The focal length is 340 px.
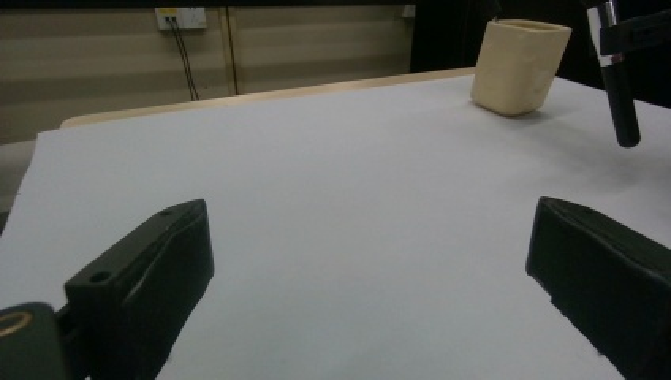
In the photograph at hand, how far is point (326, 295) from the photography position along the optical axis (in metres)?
0.212

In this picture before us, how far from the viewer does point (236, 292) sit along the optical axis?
211 millimetres

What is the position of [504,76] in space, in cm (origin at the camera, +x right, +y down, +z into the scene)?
(21.7, -14.7, 44.2)

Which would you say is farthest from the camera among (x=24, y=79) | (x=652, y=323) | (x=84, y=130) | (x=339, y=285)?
(x=24, y=79)

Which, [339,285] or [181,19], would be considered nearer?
[339,285]

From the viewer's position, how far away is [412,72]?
1.569m

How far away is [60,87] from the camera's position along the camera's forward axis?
1.218 metres

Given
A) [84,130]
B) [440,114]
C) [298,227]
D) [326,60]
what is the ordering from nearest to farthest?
[298,227] < [84,130] < [440,114] < [326,60]

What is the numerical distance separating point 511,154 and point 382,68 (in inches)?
63.85

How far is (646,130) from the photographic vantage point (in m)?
0.444

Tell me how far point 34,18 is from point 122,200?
1.270 meters

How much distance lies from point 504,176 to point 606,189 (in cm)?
9.5

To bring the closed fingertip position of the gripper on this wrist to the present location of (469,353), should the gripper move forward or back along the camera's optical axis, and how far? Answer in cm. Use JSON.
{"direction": "forward", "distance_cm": 7.0}

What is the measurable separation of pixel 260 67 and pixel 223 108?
1211 millimetres

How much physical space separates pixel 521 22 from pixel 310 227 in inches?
17.06

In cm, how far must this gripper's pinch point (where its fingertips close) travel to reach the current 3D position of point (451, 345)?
12.0

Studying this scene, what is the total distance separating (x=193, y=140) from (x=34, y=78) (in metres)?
1.234

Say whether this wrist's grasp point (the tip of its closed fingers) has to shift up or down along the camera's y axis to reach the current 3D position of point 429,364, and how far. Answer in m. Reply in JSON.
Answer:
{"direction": "down", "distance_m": 0.083}

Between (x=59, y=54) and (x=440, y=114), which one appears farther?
(x=59, y=54)

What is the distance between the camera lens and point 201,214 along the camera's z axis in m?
0.088

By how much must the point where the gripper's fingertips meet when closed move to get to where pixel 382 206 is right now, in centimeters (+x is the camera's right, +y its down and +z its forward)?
(2.9, 0.6, 17.4)

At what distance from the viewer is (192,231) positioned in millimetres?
83

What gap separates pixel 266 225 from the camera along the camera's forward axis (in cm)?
26.3

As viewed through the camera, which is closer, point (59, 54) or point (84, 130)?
point (84, 130)

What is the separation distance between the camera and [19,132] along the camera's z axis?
4.025 feet

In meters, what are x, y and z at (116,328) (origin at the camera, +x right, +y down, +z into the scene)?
(-0.039, 0.025, 0.061)

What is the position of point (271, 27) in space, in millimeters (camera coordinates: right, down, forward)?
(-282, -710, 1491)
